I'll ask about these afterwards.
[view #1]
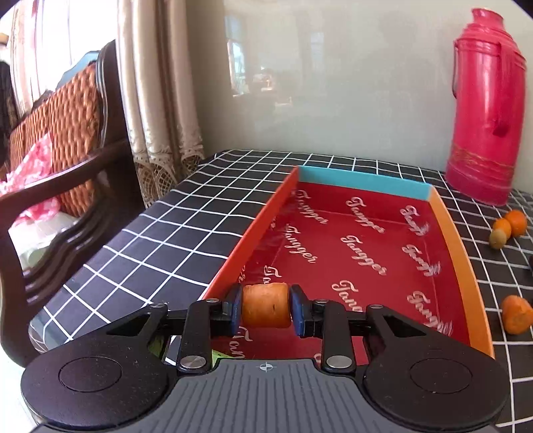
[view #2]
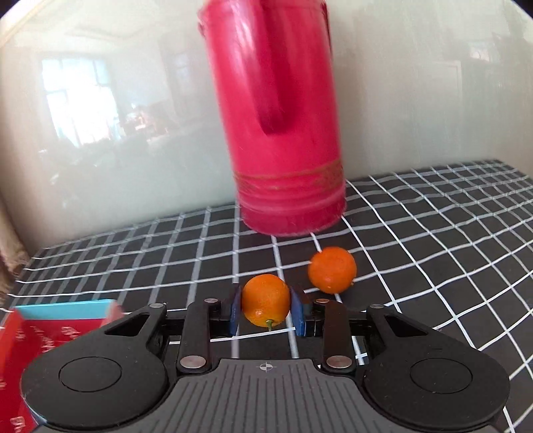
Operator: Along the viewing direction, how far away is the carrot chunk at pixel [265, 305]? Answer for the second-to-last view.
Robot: 12.4 cm.
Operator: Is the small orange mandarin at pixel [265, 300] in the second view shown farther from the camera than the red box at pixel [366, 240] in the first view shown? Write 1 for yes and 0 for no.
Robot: 0
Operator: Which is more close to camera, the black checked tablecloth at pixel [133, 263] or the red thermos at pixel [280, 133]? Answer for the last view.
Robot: The red thermos.
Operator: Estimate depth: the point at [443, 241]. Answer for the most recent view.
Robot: 23.1 cm.
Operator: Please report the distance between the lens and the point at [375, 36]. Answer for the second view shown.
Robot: 28.7 cm.
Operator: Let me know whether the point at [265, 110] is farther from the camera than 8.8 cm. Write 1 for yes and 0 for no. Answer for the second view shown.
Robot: 1
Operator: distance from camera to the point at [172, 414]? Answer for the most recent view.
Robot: 4.1 cm.
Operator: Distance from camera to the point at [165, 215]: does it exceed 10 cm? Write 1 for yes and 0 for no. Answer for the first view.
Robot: 1
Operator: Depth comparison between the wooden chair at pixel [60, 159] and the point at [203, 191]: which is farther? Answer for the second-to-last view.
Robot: The wooden chair at pixel [60, 159].
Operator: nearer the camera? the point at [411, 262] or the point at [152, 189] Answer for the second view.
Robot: The point at [411, 262].
